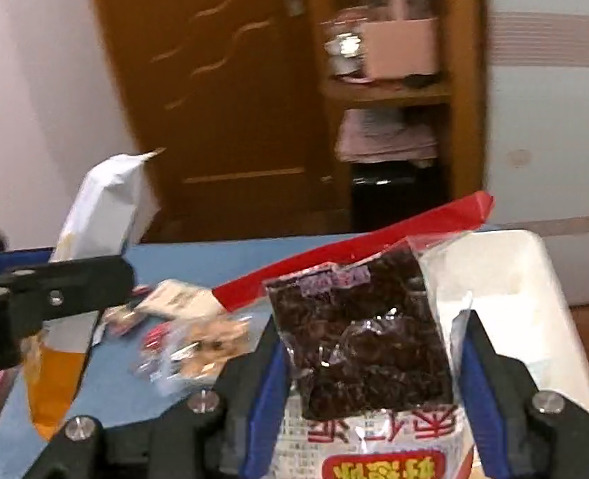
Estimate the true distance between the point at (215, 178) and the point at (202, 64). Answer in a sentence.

A string stretched from the point at (215, 178) to the point at (202, 64) would measure 1.6 feet.

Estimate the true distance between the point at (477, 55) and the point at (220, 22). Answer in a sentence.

A string stretched from the point at (477, 55) to the point at (220, 22) would measure 3.3 feet.

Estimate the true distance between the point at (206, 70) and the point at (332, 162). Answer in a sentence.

A string stretched from the point at (206, 70) to the point at (332, 162) would measure 2.0 feet.

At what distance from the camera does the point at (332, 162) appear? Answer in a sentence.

The z-distance from the camera to the point at (332, 162) is 5.5 feet.

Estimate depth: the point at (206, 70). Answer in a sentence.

Relative to the camera, the point at (206, 70) sits at a depth of 4.9 feet.

